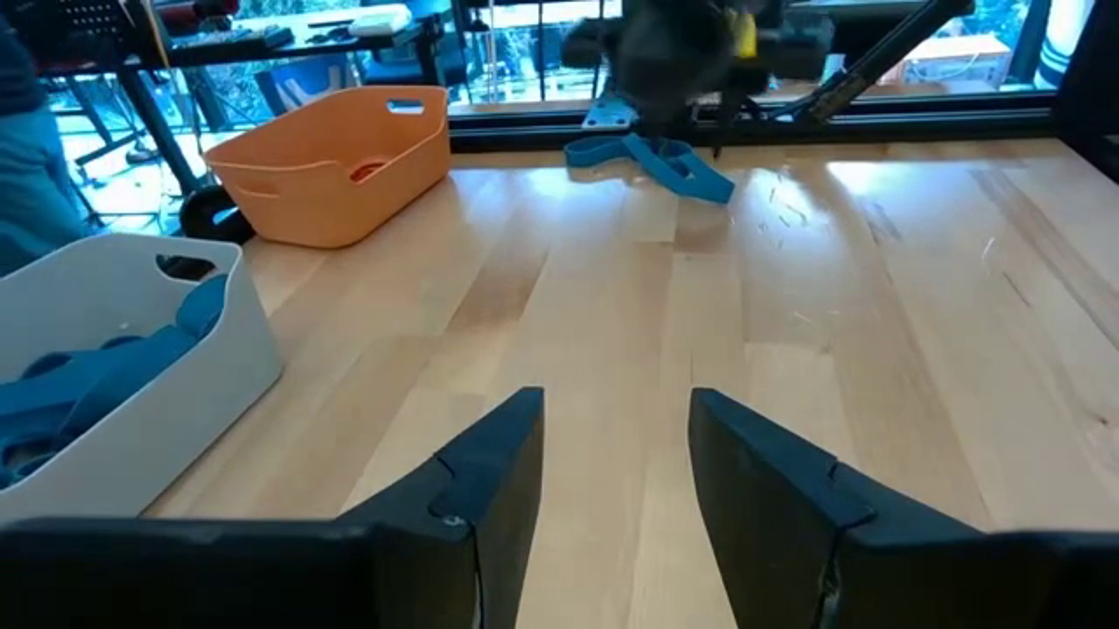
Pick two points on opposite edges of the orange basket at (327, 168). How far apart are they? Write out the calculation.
True size ≈ 20.4 cm
Opposite edges: (244, 213), (446, 120)
Apparent size = √((446 − 244)² + (213 − 120)²) = 222 px
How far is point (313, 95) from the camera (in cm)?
316.9
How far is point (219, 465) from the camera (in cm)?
29.4
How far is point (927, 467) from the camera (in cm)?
24.7
